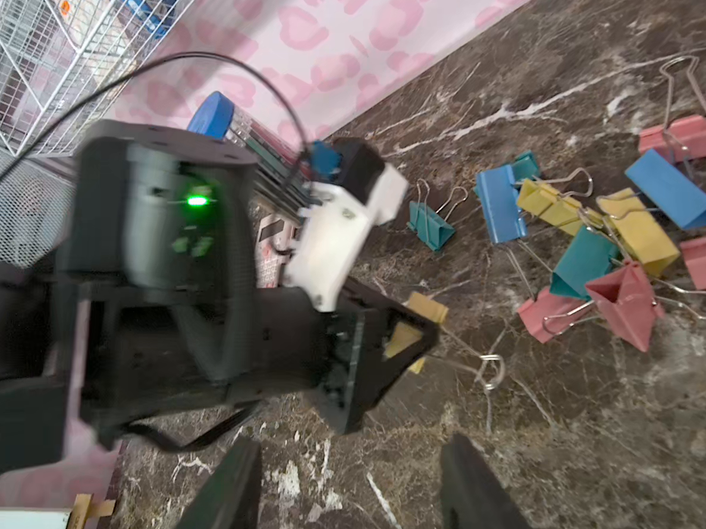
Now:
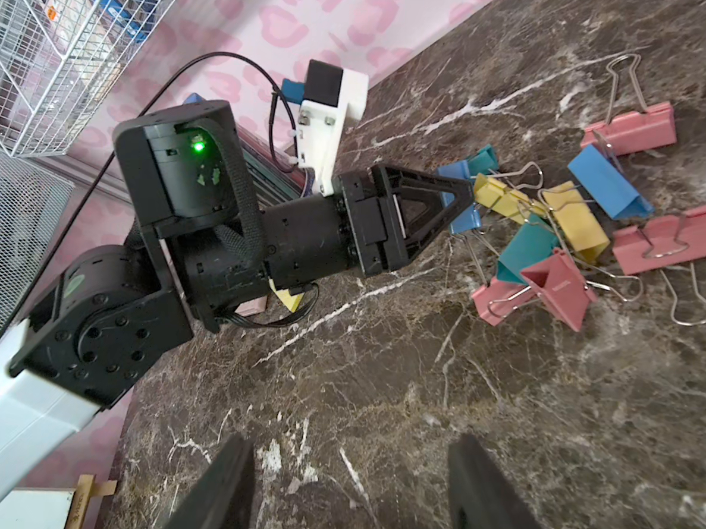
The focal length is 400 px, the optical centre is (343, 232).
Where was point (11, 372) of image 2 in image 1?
moved
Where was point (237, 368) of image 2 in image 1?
hidden
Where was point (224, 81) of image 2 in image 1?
[238, 84]
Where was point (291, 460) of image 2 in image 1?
[311, 485]
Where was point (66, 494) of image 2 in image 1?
[62, 514]
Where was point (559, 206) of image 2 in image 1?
[621, 214]
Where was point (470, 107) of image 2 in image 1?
[504, 111]
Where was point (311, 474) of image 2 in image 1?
[334, 501]
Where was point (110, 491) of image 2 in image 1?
[108, 512]
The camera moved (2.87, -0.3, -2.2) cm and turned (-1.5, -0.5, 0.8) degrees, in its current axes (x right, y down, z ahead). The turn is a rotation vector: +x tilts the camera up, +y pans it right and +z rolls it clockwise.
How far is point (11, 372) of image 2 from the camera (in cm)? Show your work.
Match in image 1: it moved, so can't triangulate
Estimated depth: about 20.6 cm
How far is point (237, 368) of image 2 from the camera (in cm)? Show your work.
Match in image 1: hidden, so can't triangulate
Estimated depth: about 53.2 cm
